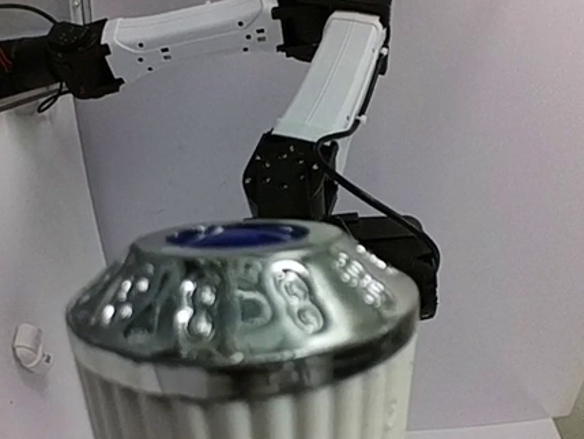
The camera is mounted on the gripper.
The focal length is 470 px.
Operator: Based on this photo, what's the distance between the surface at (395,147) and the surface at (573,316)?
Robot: About 20.7 in, straight-line.
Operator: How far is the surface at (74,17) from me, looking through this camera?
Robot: Roughly 25.6 in from the viewpoint.
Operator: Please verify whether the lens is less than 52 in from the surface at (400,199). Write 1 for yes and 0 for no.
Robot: 1
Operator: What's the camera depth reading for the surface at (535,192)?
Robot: About 29.0 in from the camera.
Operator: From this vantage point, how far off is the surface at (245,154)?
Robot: It's roughly 29.1 in from the lens.
